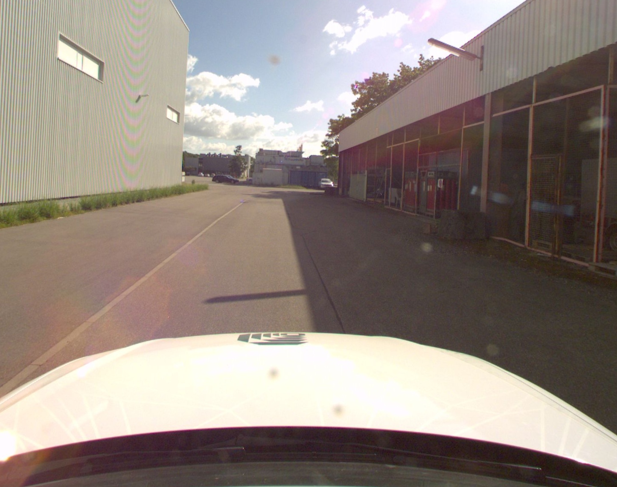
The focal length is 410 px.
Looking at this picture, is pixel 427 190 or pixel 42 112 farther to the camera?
pixel 427 190

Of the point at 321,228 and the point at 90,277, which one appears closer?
the point at 90,277

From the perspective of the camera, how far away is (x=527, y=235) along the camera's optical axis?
9.92 meters

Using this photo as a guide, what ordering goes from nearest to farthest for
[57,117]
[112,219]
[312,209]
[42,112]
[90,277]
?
1. [90,277]
2. [112,219]
3. [42,112]
4. [57,117]
5. [312,209]

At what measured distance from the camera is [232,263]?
7.39 metres

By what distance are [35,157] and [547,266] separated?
1553cm

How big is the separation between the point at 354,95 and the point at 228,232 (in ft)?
129

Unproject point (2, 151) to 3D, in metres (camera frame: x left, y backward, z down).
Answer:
(9.77, -11.94, -2.83)

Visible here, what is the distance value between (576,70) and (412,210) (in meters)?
7.69

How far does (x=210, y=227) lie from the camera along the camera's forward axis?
478 inches

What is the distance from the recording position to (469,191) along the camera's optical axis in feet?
56.6

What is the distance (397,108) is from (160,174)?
1841 centimetres

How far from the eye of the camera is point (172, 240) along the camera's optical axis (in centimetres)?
939

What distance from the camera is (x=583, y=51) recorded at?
7741mm

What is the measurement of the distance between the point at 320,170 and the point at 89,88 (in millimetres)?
50126

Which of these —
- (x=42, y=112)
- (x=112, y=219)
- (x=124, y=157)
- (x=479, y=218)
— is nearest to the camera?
(x=479, y=218)

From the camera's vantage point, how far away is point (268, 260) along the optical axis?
771cm

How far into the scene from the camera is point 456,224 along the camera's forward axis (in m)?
11.2

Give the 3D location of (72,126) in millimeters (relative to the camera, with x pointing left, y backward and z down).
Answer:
(10008, -15953, -4806)

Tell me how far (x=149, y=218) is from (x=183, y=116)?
84.0 ft

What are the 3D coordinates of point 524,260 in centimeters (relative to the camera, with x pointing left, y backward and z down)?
(-406, -855, 26)

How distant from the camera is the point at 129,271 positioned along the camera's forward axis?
6383mm

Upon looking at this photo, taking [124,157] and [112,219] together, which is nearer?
[112,219]
